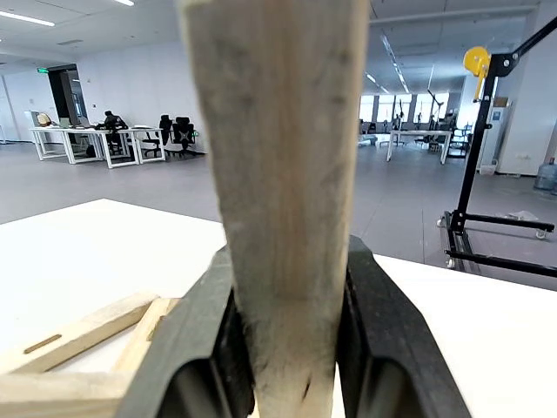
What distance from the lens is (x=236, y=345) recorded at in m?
0.058

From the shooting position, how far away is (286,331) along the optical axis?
0.197ft

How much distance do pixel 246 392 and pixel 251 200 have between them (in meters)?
0.048

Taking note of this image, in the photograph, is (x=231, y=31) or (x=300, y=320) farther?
(x=300, y=320)

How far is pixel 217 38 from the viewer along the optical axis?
3.9 cm

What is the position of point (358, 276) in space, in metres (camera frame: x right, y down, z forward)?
(0.018, 0.013, 0.064)

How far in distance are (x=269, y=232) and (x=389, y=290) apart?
0.103ft

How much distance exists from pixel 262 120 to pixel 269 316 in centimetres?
4.0

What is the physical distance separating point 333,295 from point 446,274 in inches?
17.16

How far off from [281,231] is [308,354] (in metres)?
0.033

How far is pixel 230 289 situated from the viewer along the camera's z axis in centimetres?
6.0

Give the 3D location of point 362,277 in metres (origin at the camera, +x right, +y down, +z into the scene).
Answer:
(0.019, 0.013, 0.064)

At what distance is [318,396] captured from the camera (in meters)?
0.072

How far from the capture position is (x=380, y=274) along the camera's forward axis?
0.065 meters

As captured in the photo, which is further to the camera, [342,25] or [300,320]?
[300,320]

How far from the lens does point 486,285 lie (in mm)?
387

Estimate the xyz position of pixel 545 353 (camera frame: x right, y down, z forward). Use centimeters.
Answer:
(27.7, 14.0, 27.4)

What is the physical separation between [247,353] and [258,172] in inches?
1.73

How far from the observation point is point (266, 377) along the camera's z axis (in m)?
0.068

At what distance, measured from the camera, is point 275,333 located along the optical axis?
61 millimetres
